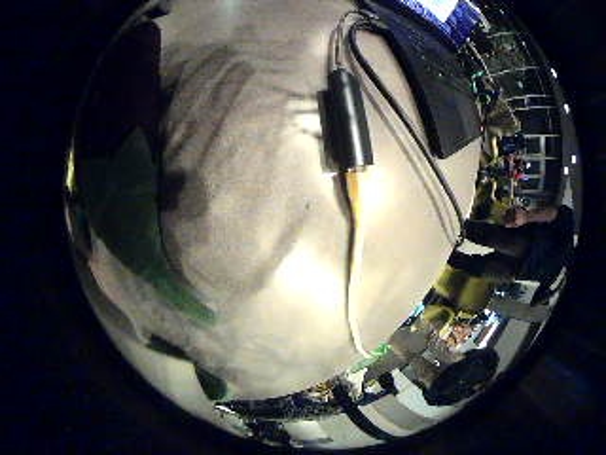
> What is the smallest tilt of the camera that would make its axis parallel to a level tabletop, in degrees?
70
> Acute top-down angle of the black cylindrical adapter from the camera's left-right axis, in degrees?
79
